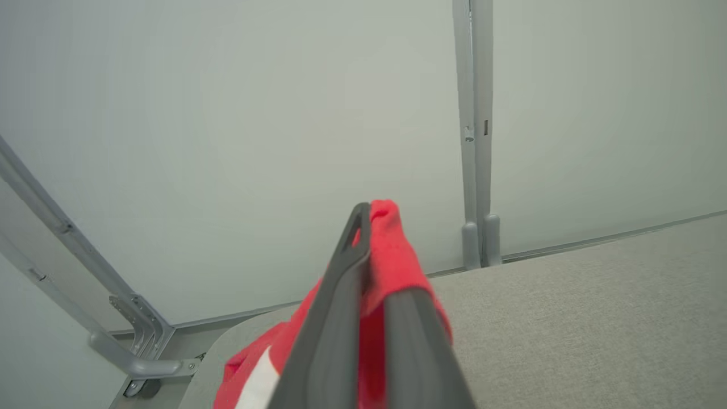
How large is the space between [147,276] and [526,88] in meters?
1.068

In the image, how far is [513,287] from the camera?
40.2 cm

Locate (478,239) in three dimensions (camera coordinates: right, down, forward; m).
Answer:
(0.311, 0.118, 0.749)

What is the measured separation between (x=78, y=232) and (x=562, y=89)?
3.885ft

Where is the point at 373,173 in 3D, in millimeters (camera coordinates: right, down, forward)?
(23, -51, 630)

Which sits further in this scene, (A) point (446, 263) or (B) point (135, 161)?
(A) point (446, 263)

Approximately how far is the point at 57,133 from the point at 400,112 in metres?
0.727

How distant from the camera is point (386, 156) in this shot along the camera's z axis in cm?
60.9

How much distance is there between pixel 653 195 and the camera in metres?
0.688

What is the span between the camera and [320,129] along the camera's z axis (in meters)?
0.575

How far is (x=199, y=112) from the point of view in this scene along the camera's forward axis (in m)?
0.548

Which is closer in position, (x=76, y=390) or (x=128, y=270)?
(x=76, y=390)

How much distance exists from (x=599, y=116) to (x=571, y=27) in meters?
0.207

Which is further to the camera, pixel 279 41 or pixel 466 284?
pixel 279 41

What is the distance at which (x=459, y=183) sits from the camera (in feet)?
2.144

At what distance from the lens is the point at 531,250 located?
0.777m

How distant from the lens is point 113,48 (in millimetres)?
481

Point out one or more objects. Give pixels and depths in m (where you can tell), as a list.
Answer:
- garment (392,250)
- post (471,141): 0.606 m
